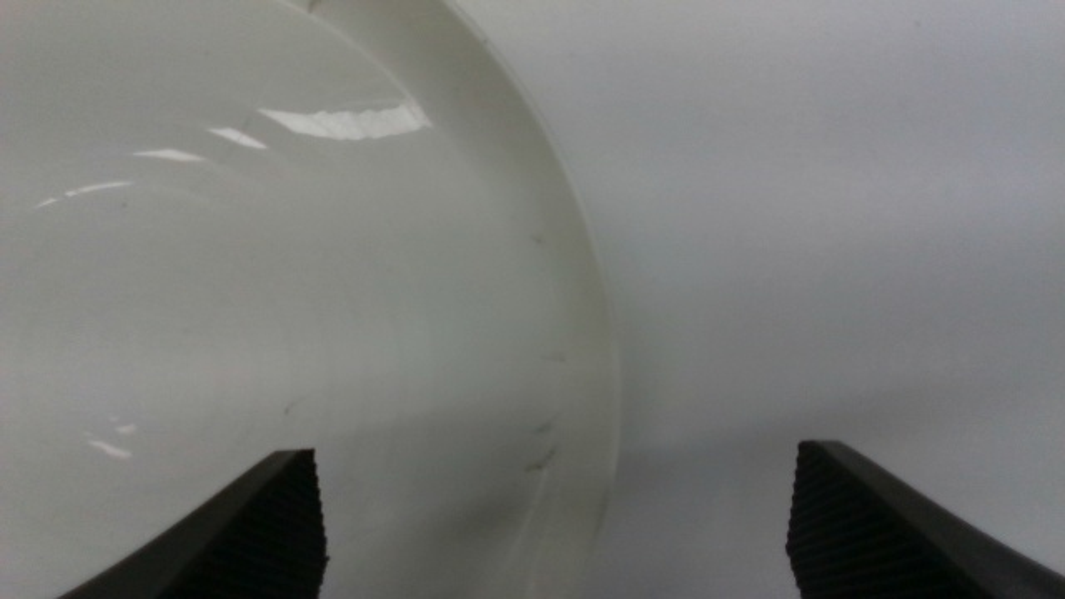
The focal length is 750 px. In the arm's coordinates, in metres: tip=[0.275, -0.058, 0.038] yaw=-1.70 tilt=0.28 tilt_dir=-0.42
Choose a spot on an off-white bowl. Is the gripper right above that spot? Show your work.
Off-white bowl: pixel (250, 300)
Going straight down, the gripper lands at: (549, 455)
Offset right in the picture ≈ -0.057 m
Offset up in the picture ≈ 0.030 m
Picture right, in the arm's axes = (cos(yaw), sin(yaw)) = (cos(-1.70), sin(-1.70)) = (-0.129, -0.992)
Picture up, in the arm's axes = (-sin(yaw), cos(yaw)) = (0.992, -0.129)
Move = offset right · picture right + offset up · picture up = -0.057 · (-0.129, -0.992) + 0.030 · (0.992, -0.129) = (0.037, 0.053) m
Goal = tip + move = (0.275, -0.058) + (0.037, 0.053) = (0.312, -0.005) m
Length of the move = √(0.037² + 0.053²) = 0.065 m
Lined up (within 0.02 m)? 0.065 ≥ 0.02, so no
